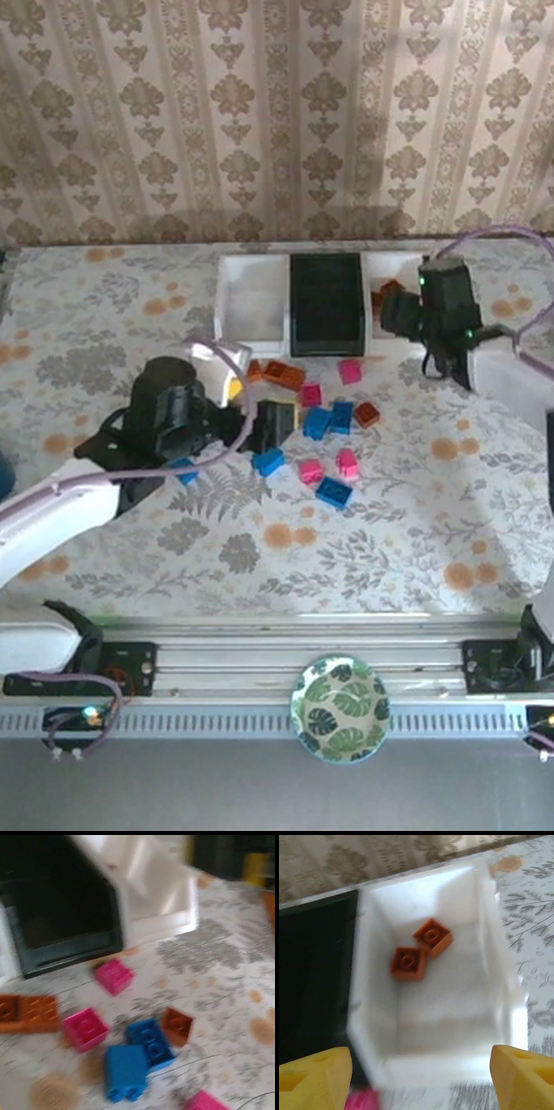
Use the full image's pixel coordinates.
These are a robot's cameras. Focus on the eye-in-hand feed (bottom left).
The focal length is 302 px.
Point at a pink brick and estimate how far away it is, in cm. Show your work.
Pixel: (86, 1028)
Edges: (69, 1041), (100, 1017)
Size in pixels = √((100 − 69)² + (1041 − 1017)²) = 39 px
Actual size ≈ 3.6 cm
Distance from the camera = focal length × actual size / size in pixels = 302 × 3.6 / 39 = 27.9 cm
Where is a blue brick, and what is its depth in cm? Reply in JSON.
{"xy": [125, 1071], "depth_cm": 25.5}
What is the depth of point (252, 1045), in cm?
35.9
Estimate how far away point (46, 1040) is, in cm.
28.2
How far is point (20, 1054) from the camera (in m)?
0.267
